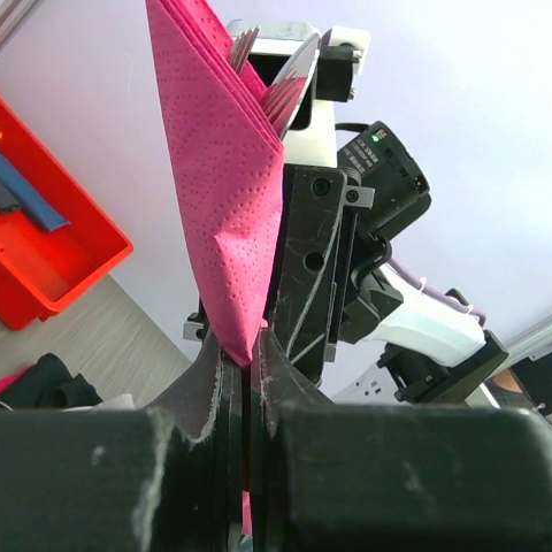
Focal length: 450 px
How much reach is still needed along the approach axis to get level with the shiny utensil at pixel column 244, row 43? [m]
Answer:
0.018 meters
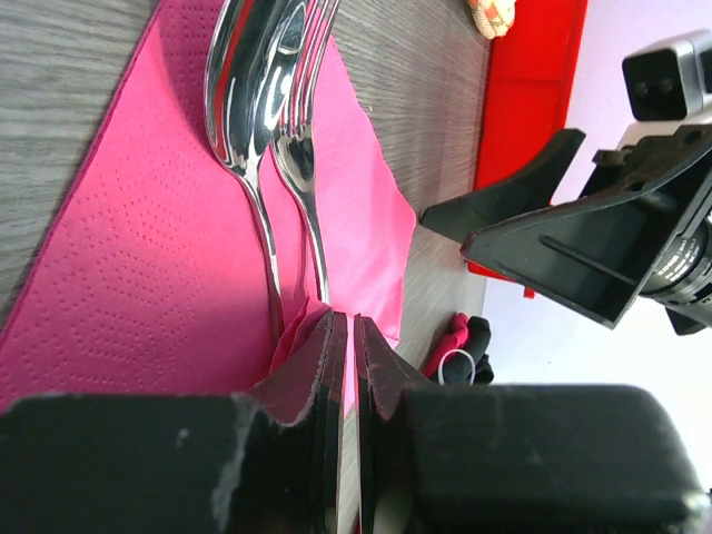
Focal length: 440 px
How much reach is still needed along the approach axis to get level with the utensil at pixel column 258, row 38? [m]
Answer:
0.021 meters
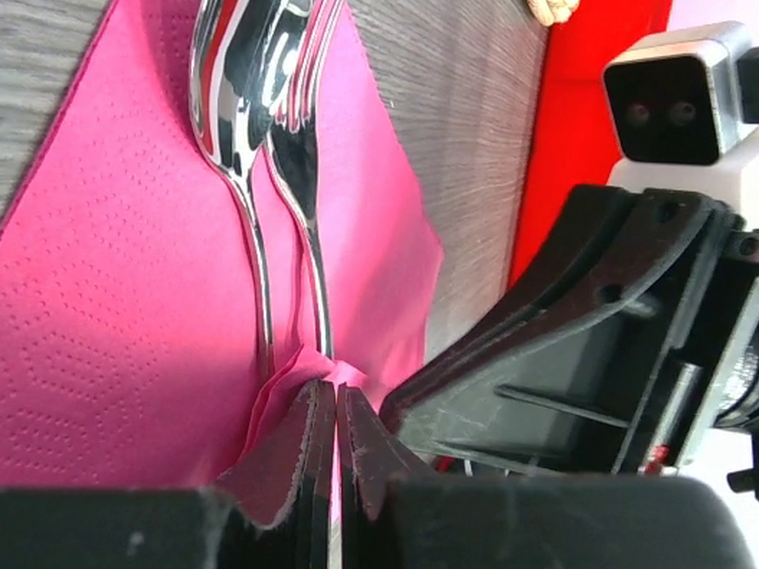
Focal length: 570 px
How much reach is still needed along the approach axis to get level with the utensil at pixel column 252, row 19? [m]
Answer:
0.024 meters
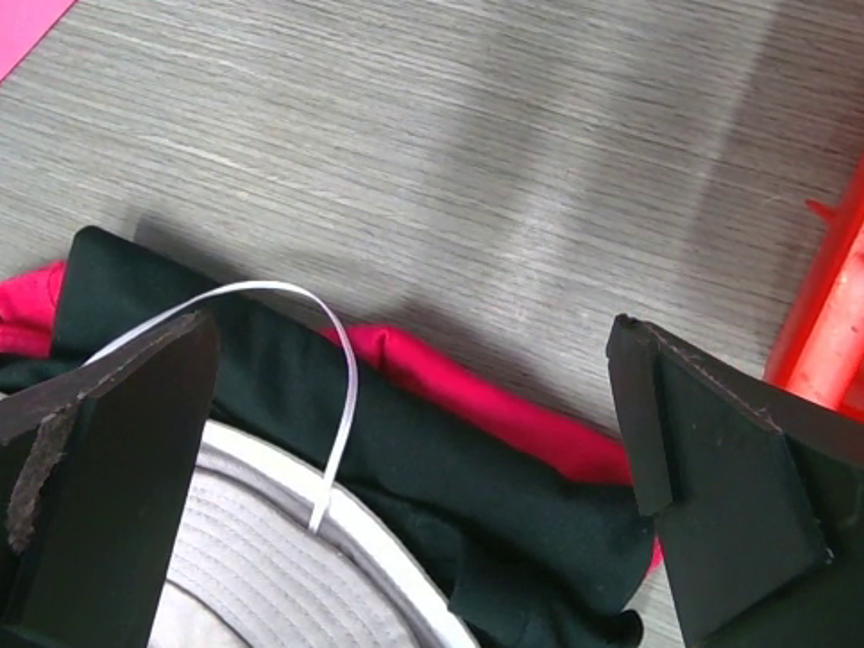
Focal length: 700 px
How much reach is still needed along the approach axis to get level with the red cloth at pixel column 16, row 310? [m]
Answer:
0.092 meters
